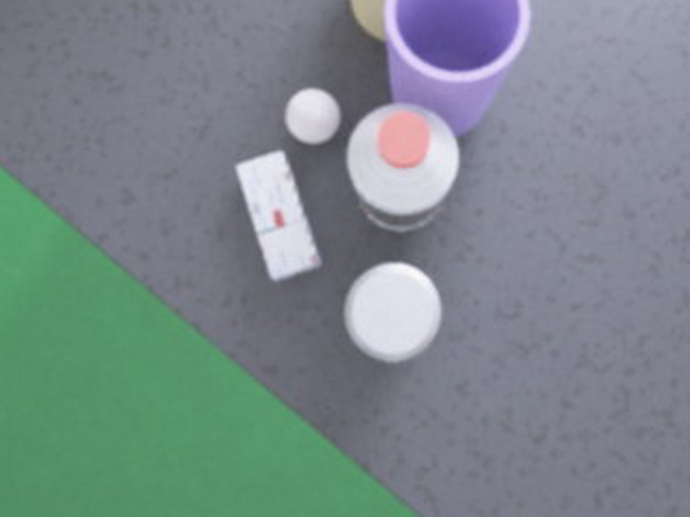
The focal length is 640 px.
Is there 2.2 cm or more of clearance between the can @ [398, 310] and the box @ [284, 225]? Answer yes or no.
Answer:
Yes
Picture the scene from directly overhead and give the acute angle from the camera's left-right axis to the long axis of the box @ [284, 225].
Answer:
71°
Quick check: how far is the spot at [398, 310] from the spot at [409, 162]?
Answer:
8.2 cm
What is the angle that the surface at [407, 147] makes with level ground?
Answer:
0°
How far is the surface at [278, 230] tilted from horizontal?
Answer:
0°
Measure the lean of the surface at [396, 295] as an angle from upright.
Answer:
90°
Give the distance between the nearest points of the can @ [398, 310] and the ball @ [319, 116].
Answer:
11.1 cm
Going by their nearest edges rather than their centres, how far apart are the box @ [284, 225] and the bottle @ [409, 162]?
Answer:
4.3 cm
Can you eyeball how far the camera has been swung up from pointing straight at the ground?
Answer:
6°
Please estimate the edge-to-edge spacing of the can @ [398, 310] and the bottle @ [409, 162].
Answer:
3.5 cm
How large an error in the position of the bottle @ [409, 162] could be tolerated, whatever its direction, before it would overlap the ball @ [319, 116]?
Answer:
3.0 cm
